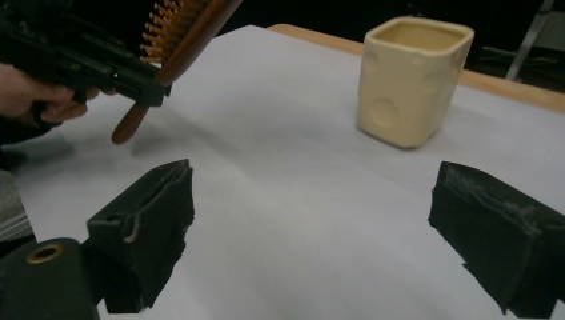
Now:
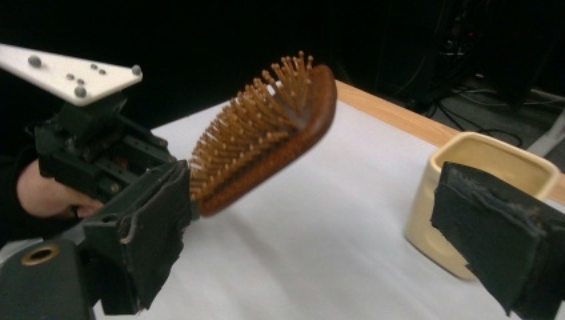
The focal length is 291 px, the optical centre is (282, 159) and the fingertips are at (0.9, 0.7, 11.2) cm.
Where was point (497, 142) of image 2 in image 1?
[426, 22]
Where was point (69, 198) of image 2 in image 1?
[31, 91]
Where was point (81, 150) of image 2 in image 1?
[37, 32]
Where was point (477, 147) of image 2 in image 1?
[410, 31]
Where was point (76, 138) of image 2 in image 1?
[30, 20]
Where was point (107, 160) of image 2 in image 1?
[65, 47]
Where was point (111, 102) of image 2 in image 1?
out of view
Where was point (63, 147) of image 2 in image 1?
[17, 29]
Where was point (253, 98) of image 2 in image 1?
out of view
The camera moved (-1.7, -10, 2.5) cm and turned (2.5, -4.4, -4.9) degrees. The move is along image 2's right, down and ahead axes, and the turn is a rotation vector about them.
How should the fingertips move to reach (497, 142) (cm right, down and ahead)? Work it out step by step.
Same point in image 1: (426, 22)
Lens distortion: small
Corrected for the turn = (426, 22) rotated by (-2.5, 4.4, 4.9) degrees = (463, 46)
Shift in y = 46 − 142 = -96 px
Pixels from centre = 46 − 159 = -113 px
Depth = (focal length × move down − pixels from centre × move ahead) / shift = (291 × (-10) − (-113) × 2.5) / (-96) = (-2910 − (-282.5)) / (-96) = -2627.5 / (-96) = 27.4 cm
Right of the camera ≈ 20.5 cm
Down from the camera ≈ -1.7 cm
From the fingertips = (right, down, depth) − fingertips = (20.5, -1.7, 27.4) − (0.9, 0.7, 11.2) = (19.6, -2.4, 16.2) cm
Would closing now pinch that exact spot? no
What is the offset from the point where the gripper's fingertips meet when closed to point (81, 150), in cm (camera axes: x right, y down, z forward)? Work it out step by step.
Same point in image 1: (37, 32)
Lens distortion: small
Corrected for the turn = (37, 32) rotated by (-2.5, 4.4, 4.9) degrees = (87, 36)
Shift in y = 36 − 150 = -114 px
Pixels from centre = 36 − 159 = -123 px
Depth = (focal length × move down − pixels from centre × move ahead) / shift = (291 × (-10) − (-123) × 2.5) / (-114) = (-2910 − (-307.5)) / (-114) = -2602.5 / (-114) = 22.8 cm
Right of the camera ≈ -15.9 cm
Down from the camera ≈ -0.8 cm
From the fingertips = (right, down, depth) − fingertips = (-15.9, -0.8, 22.8) − (0.9, 0.7, 11.2) = (-16.8, -1.5, 11.6) cm
Would closing now pinch that exact spot? no
